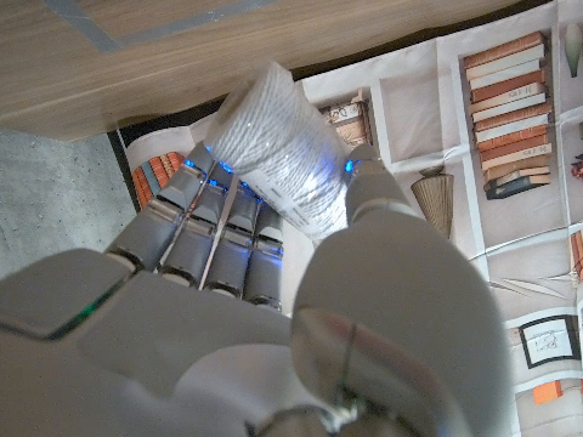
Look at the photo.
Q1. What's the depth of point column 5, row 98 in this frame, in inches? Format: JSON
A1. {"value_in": 11.9}

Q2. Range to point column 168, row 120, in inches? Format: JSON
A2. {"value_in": 20.5}

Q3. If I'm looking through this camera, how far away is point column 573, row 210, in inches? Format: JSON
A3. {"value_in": 22.8}

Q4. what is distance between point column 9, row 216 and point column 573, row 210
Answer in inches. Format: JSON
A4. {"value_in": 38.8}

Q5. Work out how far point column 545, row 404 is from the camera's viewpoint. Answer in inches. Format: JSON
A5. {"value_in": 24.7}

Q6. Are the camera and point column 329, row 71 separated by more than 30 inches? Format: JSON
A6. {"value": false}

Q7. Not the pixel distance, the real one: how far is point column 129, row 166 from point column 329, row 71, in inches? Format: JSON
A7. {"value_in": 16.9}

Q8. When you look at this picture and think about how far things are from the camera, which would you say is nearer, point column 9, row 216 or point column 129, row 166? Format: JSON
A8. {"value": "point column 9, row 216"}

